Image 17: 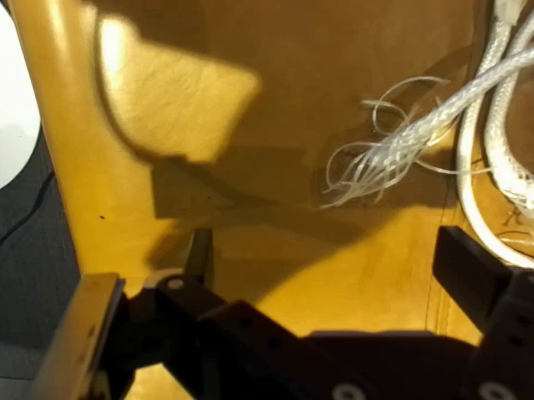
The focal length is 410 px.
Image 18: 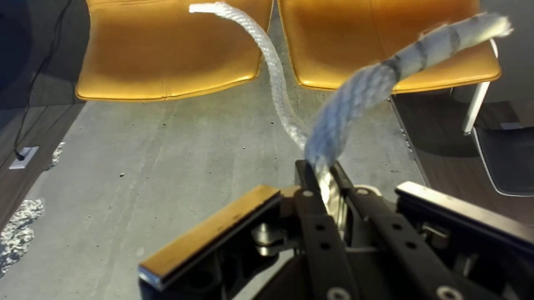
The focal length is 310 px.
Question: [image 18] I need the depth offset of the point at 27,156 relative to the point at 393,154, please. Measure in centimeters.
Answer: By about 102.7 centimetres.

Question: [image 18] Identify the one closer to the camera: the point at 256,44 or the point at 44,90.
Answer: The point at 256,44, by the look of it.

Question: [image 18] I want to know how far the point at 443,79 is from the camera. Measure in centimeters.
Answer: The camera is 52.3 centimetres from the point at 443,79.

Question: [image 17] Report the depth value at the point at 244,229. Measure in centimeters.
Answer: Approximately 22.1 centimetres.

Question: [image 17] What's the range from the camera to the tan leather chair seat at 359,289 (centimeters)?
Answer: It's roughly 23.1 centimetres from the lens.

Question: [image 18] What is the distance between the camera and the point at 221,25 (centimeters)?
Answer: It's 62.1 centimetres away.

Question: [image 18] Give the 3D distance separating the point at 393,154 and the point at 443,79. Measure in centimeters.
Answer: Around 15.2 centimetres.

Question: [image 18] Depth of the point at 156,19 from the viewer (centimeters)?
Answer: That's 66.0 centimetres.

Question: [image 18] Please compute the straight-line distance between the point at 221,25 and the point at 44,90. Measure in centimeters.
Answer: I'd say 166.5 centimetres.

